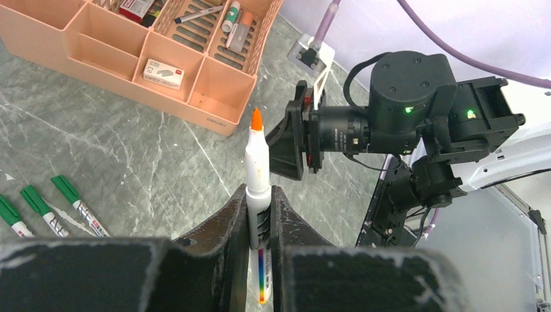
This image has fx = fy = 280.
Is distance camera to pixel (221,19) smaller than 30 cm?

no

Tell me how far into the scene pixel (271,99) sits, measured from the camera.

55.6 cm

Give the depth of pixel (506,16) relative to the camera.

52.9 cm

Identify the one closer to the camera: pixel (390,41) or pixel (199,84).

pixel (199,84)

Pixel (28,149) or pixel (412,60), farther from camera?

pixel (28,149)

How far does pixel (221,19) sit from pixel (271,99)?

16.9 cm

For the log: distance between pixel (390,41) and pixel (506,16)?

21.2 cm

